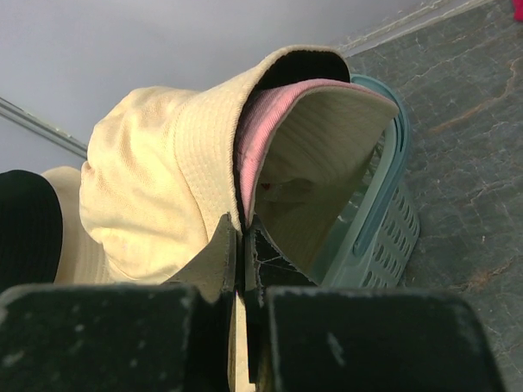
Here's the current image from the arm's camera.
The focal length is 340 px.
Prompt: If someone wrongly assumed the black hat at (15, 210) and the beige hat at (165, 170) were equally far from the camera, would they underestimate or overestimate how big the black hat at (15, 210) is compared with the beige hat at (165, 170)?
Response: Underestimate

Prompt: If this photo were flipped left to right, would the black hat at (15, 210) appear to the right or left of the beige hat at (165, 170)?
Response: Right

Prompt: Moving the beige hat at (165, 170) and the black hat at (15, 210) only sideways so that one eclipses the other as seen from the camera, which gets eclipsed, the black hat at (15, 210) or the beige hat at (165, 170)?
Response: The black hat

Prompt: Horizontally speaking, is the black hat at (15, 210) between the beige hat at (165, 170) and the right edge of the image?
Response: No

